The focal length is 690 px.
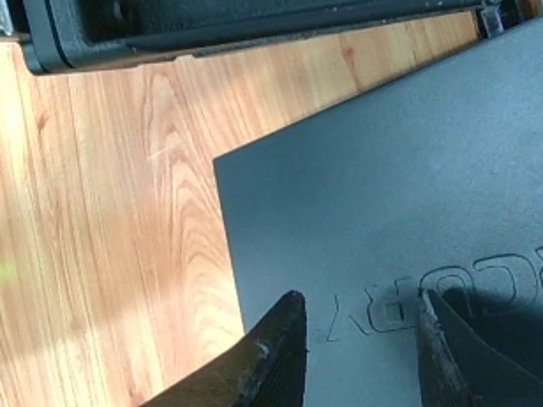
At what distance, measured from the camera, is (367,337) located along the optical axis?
157 mm

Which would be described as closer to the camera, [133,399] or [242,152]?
[242,152]

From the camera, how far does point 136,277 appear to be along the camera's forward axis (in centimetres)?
26.5

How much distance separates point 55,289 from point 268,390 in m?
0.231

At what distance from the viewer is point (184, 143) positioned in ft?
0.801

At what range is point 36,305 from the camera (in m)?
0.319

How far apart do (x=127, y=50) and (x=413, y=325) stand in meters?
0.081

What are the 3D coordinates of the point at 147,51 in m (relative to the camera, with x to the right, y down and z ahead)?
(-0.023, -0.028, 0.131)

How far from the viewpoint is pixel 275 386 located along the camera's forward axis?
0.099 m

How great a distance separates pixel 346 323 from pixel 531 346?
47 mm

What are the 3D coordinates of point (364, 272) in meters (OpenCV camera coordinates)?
(0.022, 0.016, 0.157)

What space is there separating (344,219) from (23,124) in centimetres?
20.8

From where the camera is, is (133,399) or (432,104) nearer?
(432,104)

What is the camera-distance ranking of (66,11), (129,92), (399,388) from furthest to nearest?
(129,92) → (399,388) → (66,11)

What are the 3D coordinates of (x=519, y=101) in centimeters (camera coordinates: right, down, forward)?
(4.9, -2.0, 12.9)

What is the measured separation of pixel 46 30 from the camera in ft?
0.416

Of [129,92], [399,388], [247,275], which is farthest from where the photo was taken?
[129,92]

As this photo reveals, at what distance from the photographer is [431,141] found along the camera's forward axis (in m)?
0.145

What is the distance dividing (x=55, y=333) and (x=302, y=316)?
0.676 feet

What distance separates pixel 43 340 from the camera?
0.314 meters

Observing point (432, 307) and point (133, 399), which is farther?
point (133, 399)

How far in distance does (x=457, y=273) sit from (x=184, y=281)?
0.127 meters

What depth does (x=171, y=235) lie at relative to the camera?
250mm
